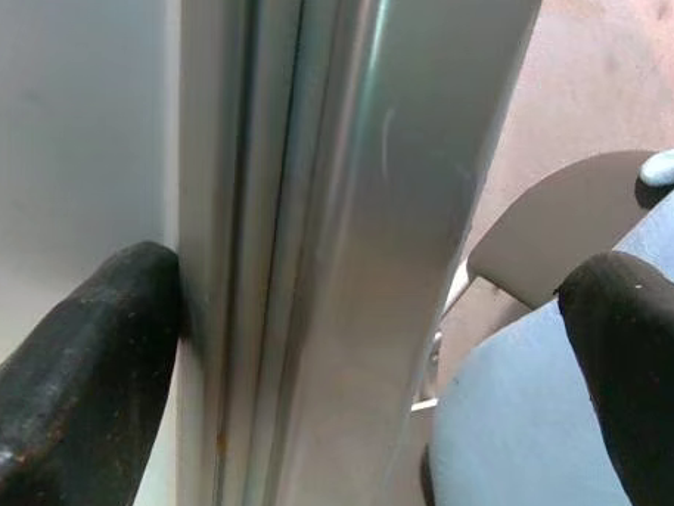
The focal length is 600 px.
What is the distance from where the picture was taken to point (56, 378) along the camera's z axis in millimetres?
62

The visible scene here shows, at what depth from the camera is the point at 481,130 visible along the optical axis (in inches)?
2.90

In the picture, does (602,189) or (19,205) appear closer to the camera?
(19,205)

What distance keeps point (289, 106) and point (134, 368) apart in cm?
3.9

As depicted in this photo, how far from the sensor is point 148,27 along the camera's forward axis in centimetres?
8.1

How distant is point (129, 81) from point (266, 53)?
0.03 meters

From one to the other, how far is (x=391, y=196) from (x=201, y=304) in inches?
1.31

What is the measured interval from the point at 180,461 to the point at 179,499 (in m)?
0.01

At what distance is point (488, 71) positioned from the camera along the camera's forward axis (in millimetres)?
70

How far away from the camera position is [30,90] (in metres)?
0.08

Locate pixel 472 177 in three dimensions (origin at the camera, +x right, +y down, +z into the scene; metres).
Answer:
(0.017, -0.010, 0.077)

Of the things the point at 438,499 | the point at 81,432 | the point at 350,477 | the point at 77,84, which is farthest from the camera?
the point at 438,499

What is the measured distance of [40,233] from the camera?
0.10 m

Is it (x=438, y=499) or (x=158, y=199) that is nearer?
(x=158, y=199)

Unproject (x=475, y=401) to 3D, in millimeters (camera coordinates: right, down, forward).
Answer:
(114, 123, 498)

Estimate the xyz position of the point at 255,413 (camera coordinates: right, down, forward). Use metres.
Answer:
(-0.013, 0.027, 0.099)

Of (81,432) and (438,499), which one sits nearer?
(81,432)

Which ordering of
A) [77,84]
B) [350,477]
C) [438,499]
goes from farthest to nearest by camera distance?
[438,499] > [350,477] > [77,84]

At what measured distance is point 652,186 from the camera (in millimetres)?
485

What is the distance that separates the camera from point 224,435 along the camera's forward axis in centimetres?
10.4

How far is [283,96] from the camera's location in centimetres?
6.9

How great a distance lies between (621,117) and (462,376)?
0.29 metres

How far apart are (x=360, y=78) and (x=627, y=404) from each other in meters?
0.06
